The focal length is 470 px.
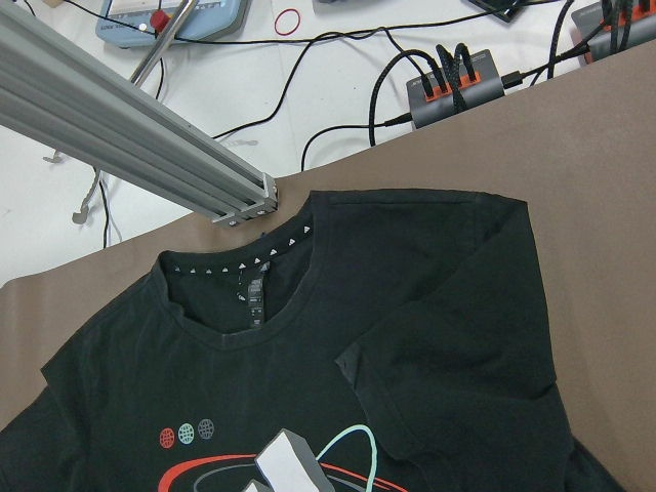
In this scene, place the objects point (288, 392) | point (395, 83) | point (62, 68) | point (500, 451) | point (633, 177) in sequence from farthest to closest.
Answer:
point (395, 83) > point (288, 392) > point (633, 177) > point (500, 451) > point (62, 68)

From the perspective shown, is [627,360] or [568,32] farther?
[568,32]

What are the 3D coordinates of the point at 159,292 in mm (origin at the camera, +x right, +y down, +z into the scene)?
(-173, 49, 483)

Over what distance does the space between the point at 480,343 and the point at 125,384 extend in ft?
1.150

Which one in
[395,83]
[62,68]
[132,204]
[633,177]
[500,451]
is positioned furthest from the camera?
[132,204]

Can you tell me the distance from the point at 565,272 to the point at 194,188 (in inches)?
11.51

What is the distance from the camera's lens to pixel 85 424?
0.483 m

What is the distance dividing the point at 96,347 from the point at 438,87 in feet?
1.501

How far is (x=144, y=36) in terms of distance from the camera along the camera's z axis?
0.732 metres

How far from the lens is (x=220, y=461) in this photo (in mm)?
420

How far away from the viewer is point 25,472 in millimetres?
507

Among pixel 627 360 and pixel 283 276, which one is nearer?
pixel 627 360

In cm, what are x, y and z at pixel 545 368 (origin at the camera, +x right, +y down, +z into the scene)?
(14.6, 8.4, 32.1)

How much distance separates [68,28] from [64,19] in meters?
0.031

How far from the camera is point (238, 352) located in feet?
1.420

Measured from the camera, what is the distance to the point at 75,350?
51.3 cm

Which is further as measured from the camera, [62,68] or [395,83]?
[395,83]

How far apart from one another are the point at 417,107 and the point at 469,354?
0.913ft

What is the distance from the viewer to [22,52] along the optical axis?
0.237 m

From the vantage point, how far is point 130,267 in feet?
1.712

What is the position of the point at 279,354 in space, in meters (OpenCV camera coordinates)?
(-0.044, 0.097, 0.417)

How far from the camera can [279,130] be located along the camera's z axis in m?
0.619
